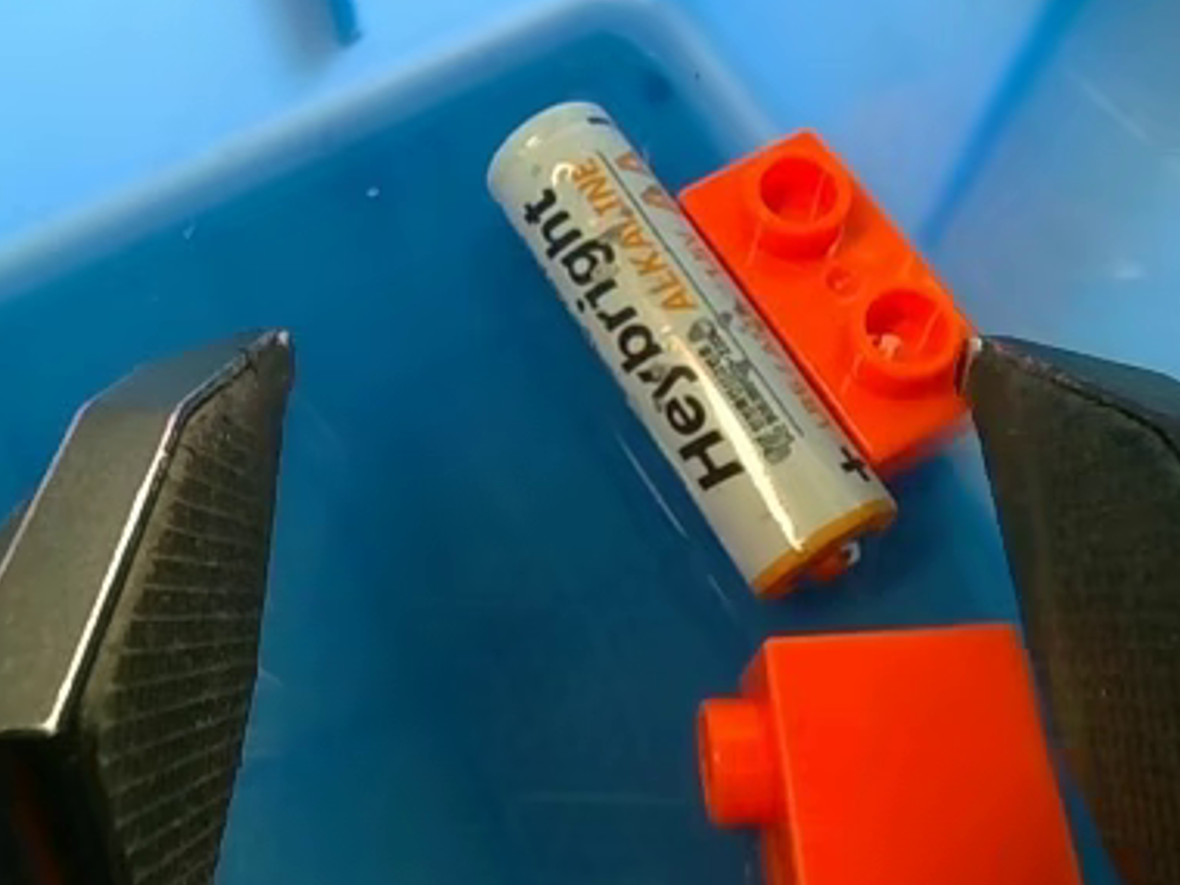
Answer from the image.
How long is the small orange brick at <830, 296> in actual size, in cm? A rough figure will do. Spell it out. Three centimetres
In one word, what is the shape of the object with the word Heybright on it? Cylinder
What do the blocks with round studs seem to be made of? They seem to be made of plastic.
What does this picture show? A gripper's two dark jaws are open over a blue container holding a white AA battery and two orange-red toy bricks.
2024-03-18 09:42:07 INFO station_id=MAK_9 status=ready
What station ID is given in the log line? The station ID is MAK_9.
